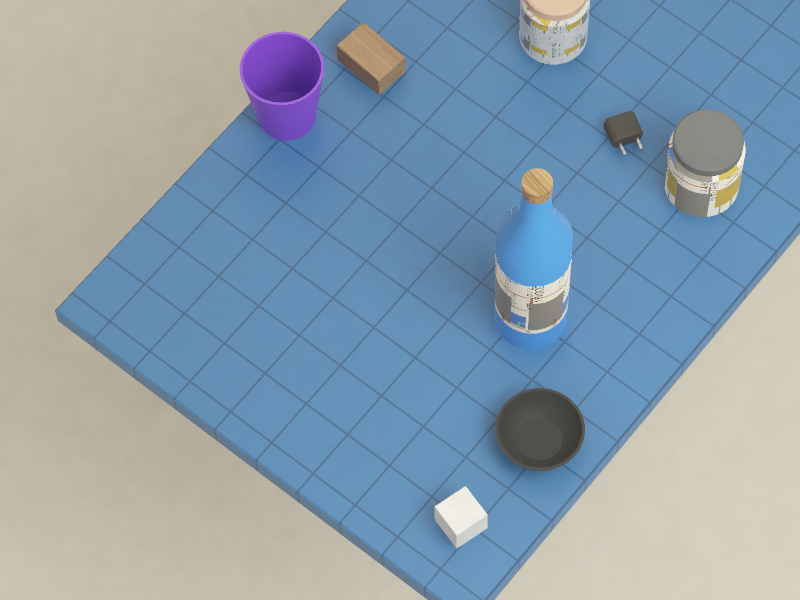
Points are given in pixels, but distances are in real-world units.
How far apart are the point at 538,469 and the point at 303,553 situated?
33.52 inches

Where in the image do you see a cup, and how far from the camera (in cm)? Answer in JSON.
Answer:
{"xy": [283, 83], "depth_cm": 316.4}

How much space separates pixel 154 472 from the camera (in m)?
3.797

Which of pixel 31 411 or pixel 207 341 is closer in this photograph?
pixel 207 341

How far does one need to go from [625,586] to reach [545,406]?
774mm

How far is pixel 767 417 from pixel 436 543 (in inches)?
38.41

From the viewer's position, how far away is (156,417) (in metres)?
3.831

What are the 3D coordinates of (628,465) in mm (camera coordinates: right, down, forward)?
(297, 215, 3788)

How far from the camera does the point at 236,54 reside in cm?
406.7

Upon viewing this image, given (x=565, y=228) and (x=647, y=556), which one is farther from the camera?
(x=647, y=556)

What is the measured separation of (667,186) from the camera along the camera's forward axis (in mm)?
3093

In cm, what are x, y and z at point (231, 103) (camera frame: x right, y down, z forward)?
(-23.3, -27.1, 403.3)

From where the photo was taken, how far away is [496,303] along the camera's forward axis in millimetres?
3004

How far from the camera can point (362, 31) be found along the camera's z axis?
3.173 meters

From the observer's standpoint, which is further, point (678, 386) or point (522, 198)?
point (678, 386)

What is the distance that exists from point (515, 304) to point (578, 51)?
0.364 m

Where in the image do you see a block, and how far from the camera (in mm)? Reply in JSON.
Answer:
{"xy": [371, 58], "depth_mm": 3158}

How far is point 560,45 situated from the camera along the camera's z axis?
3145mm

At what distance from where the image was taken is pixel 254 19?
4.091m
